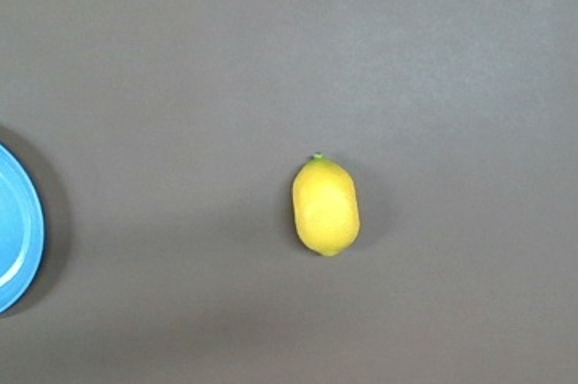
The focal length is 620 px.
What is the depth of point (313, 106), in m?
0.579
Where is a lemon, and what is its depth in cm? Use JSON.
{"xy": [325, 207], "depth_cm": 53.7}
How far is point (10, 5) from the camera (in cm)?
56.4
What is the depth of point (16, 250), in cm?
59.7
